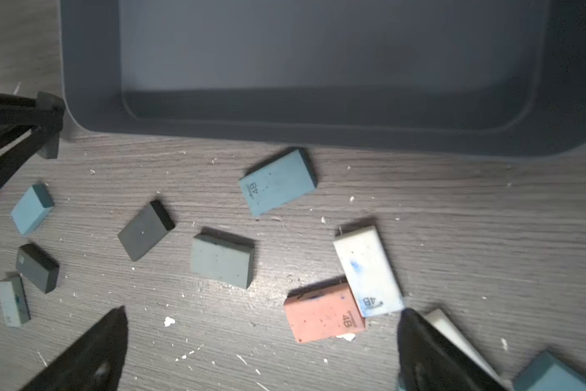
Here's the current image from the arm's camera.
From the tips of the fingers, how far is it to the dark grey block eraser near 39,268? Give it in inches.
About 10.8 inches

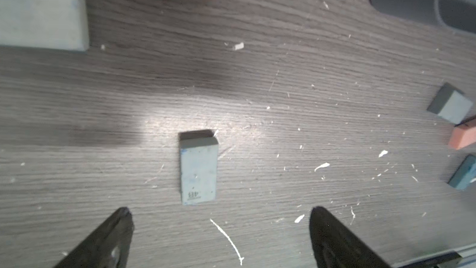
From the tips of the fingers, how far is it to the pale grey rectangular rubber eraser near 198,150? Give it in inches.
About 1.7 inches

